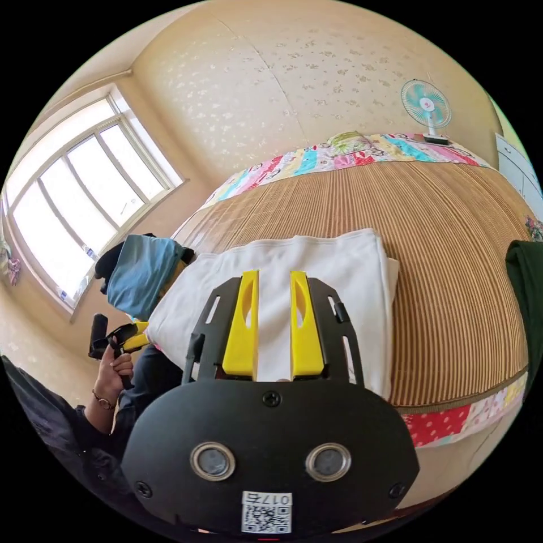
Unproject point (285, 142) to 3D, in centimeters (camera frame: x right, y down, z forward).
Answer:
(13.8, -126.8, 126.6)

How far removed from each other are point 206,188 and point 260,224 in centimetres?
180.5

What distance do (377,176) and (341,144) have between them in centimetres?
66.9

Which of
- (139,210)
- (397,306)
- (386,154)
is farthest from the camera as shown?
(139,210)

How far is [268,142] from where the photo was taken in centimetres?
131.3

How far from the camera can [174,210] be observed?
1.550 m

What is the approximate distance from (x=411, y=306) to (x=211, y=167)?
2248mm

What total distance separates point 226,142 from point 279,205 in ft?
4.963

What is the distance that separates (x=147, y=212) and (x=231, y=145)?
116.5 centimetres

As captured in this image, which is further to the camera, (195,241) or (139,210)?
(139,210)

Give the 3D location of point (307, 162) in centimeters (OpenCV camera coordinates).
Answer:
(24.9, -75.5, 93.7)

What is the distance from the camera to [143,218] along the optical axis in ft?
4.205

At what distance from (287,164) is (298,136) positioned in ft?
1.625

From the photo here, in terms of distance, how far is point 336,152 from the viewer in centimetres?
88.3

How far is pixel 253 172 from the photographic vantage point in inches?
52.53

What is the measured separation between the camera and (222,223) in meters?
0.752

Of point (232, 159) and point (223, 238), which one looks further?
point (232, 159)

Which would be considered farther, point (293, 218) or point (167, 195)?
point (167, 195)

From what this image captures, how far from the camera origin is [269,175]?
1021 mm

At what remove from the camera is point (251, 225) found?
59.6cm

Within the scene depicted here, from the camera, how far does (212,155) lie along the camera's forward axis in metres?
1.558

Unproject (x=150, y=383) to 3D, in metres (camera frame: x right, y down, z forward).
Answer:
(-0.359, 0.326, 0.313)

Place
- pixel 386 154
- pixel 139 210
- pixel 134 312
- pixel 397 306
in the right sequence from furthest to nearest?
pixel 139 210 → pixel 386 154 → pixel 134 312 → pixel 397 306
